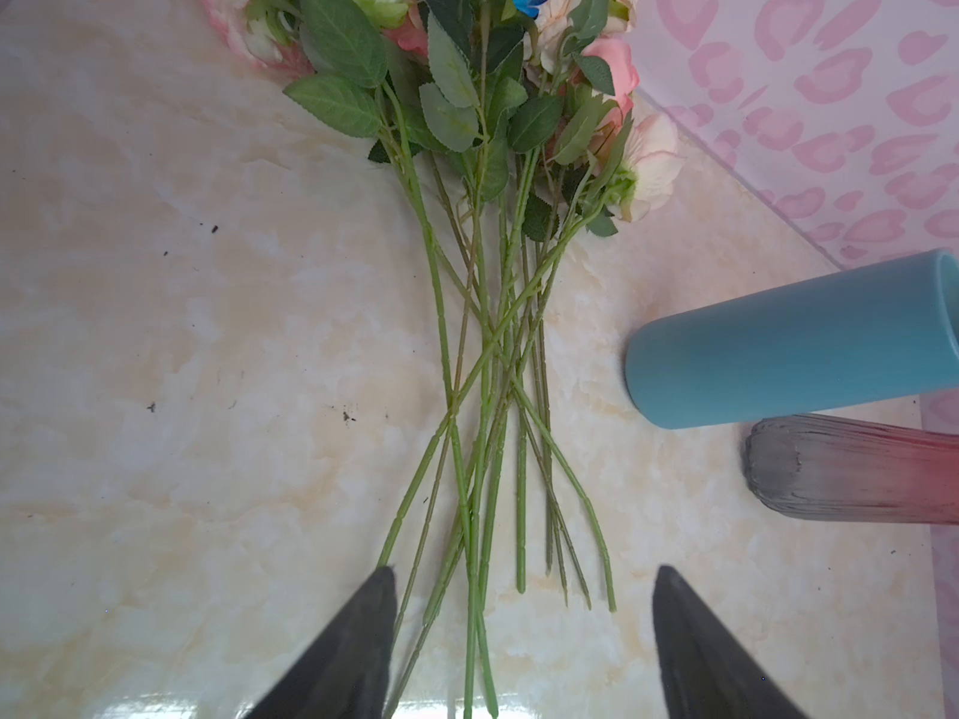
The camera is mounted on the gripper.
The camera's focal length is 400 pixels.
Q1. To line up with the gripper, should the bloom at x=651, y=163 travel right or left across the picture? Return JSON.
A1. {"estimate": "left"}

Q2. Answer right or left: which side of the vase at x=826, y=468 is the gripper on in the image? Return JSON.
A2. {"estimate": "left"}

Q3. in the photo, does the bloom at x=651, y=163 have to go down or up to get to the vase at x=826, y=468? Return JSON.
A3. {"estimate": "down"}

